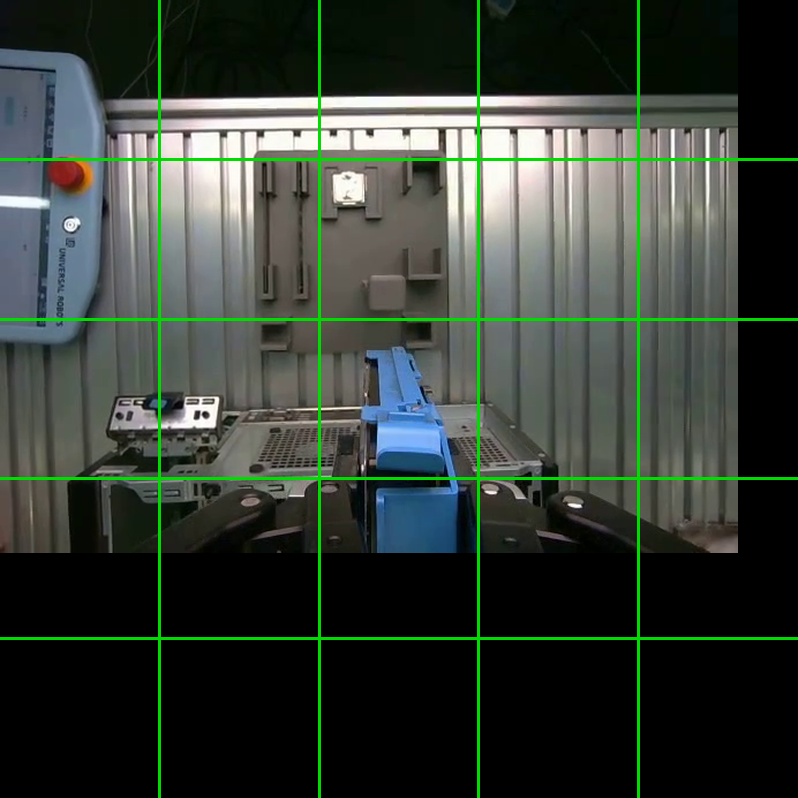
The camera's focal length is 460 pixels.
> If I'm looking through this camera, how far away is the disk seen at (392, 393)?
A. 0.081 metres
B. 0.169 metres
B
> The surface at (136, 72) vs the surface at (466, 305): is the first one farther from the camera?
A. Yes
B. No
A
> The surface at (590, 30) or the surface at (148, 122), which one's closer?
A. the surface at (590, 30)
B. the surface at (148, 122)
B
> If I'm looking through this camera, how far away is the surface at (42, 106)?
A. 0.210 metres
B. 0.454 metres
B
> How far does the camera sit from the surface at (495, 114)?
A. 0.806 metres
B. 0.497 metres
B
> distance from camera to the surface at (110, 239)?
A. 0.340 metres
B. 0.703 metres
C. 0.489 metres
C
